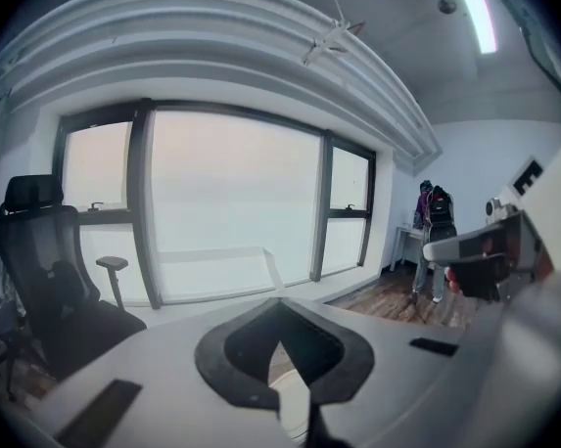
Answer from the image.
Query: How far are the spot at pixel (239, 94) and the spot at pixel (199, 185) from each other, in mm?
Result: 769 millimetres
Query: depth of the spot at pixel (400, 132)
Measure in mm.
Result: 1449 millimetres
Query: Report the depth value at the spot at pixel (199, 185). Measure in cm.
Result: 107.4 centimetres
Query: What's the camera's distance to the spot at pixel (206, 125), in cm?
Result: 100.0 centimetres
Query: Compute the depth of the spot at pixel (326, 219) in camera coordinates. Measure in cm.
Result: 157.7 centimetres
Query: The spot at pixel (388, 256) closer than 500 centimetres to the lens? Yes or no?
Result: yes
